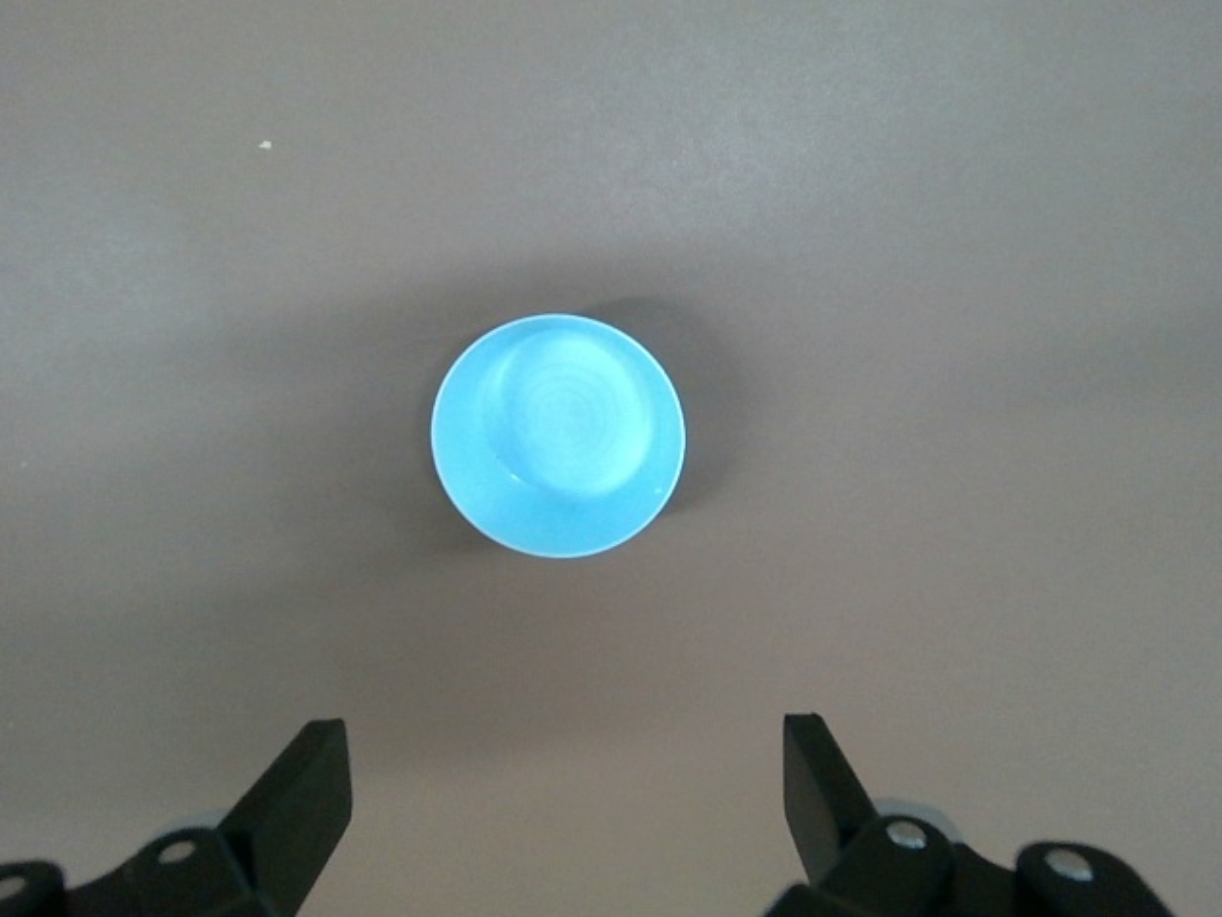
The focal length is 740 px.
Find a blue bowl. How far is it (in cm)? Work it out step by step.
Position in the image: (558, 415)
Edges: (432, 436), (684, 436)
Apparent size = 684 − 432 = 252 px
Physical size ≈ 12.2 cm
Depth = focal length × physical size / apparent size = 740 × 12.2 / 252 = 35.8 cm
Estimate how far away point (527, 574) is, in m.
0.419
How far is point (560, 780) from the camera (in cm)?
46.2
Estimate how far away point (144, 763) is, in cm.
46.3
